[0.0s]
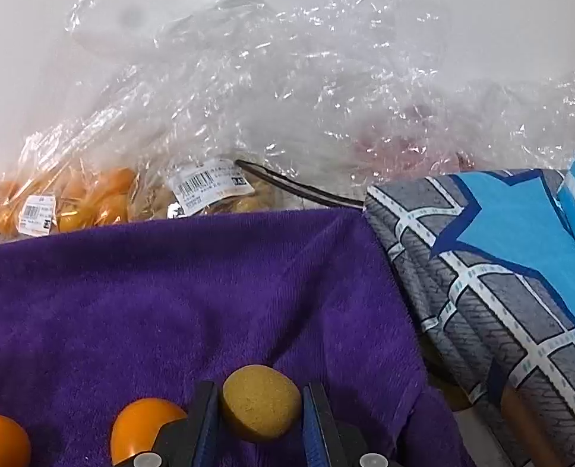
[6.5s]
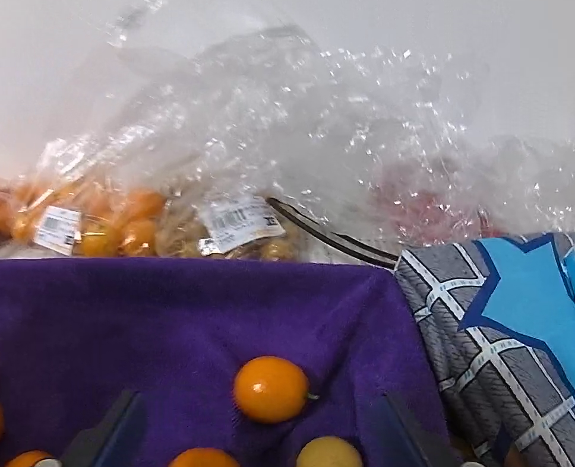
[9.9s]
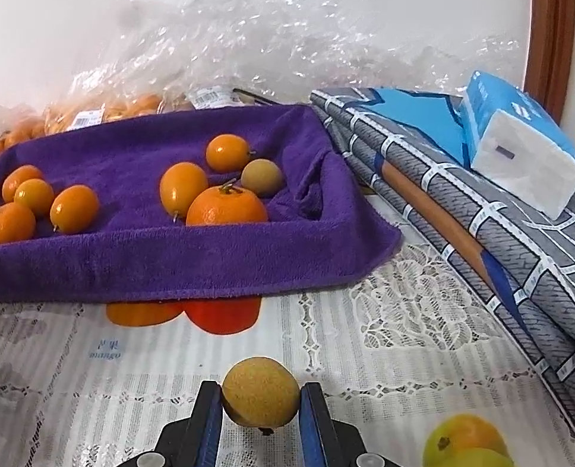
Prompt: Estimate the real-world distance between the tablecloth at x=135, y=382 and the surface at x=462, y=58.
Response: Around 55 cm.

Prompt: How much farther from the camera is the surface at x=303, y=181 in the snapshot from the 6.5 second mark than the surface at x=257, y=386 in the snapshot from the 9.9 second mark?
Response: 18 cm.

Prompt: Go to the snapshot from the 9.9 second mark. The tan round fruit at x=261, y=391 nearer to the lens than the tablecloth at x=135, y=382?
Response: Yep.

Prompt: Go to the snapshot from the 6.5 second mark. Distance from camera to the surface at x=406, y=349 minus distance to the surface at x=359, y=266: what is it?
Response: Around -5 cm.

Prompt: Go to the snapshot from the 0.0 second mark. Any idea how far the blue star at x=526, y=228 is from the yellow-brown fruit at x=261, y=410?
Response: Around 18 cm.

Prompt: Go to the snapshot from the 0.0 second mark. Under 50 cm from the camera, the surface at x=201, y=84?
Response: Yep.

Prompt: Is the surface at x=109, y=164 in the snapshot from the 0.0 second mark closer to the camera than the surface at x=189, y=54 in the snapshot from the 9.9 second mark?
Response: Yep.

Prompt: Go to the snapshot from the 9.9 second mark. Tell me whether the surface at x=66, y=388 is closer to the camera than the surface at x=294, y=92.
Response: Yep.

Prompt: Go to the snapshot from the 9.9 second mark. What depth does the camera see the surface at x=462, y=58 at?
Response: Around 45 cm.

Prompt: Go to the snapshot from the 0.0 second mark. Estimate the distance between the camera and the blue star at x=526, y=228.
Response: Around 18 cm.

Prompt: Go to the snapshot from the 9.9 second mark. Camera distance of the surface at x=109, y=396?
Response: Around 13 cm.

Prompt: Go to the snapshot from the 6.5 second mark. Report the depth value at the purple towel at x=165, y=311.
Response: Around 21 cm.

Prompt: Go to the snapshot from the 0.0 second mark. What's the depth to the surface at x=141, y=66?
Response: Around 30 cm.

